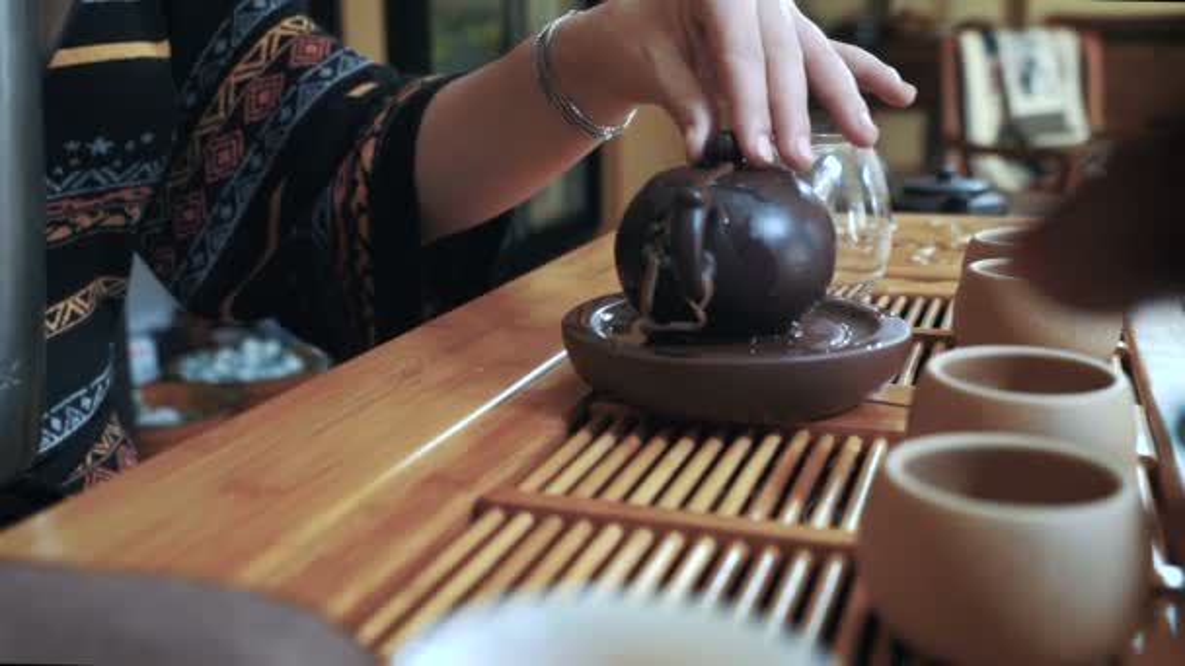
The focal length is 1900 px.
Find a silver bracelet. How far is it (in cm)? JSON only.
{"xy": [560, 96], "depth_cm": 97.0}
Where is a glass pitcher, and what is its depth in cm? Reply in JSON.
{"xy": [854, 211], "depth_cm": 94.8}
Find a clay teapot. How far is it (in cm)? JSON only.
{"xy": [726, 248], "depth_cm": 73.4}
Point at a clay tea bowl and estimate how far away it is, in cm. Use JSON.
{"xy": [1028, 398], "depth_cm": 63.3}
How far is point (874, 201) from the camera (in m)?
0.951
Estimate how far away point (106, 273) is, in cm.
99.2
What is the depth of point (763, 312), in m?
0.748
